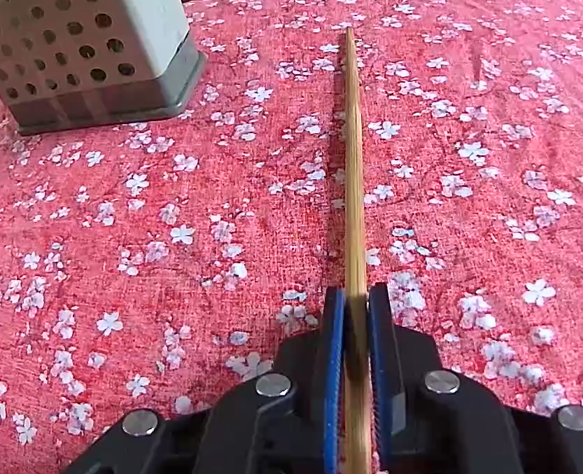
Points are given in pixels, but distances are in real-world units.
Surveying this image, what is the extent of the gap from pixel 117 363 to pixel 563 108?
21.7 cm

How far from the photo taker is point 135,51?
0.18 metres

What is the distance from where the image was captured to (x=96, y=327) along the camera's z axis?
0.487 ft

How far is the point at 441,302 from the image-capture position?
129mm

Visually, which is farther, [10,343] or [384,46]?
[384,46]

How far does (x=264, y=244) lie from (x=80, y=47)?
13.7cm

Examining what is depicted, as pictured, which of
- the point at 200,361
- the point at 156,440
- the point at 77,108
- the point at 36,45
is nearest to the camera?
the point at 156,440

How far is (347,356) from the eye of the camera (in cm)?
11.7

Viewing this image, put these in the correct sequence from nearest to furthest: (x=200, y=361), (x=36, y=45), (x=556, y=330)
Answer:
(x=556, y=330) < (x=200, y=361) < (x=36, y=45)

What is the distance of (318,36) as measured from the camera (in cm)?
23.4

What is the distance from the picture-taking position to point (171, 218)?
6.74 inches

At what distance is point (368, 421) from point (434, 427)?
39mm

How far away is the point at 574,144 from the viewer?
0.505 ft

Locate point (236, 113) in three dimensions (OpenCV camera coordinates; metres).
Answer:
(-0.027, -0.059, 0.203)

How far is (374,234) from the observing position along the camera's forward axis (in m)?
0.15

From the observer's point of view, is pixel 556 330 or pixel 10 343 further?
pixel 10 343

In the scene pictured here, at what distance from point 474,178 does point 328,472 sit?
0.411 ft

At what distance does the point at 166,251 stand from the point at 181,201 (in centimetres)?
2.4

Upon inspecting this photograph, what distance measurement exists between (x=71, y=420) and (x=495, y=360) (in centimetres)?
14.1

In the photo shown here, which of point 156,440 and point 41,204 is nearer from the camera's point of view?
point 156,440

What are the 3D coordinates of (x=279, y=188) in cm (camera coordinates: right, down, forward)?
(-0.5, -1.9, 17.0)

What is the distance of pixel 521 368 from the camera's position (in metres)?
0.11

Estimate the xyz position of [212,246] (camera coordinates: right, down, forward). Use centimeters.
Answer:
(-2.9, 0.4, 15.9)
